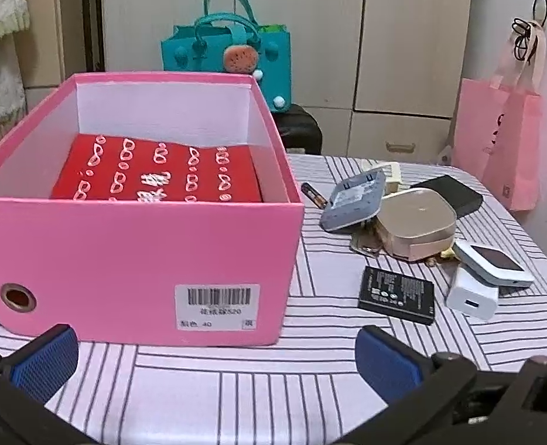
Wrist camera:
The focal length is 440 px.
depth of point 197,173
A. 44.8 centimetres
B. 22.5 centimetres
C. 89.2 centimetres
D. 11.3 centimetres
A
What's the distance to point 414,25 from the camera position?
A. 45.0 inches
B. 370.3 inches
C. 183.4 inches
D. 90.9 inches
A
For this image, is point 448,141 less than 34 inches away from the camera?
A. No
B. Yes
A
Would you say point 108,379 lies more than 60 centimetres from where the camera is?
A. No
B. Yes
A
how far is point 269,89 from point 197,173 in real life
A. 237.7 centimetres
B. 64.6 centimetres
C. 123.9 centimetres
B
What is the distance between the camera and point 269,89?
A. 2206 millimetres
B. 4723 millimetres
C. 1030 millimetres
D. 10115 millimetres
C
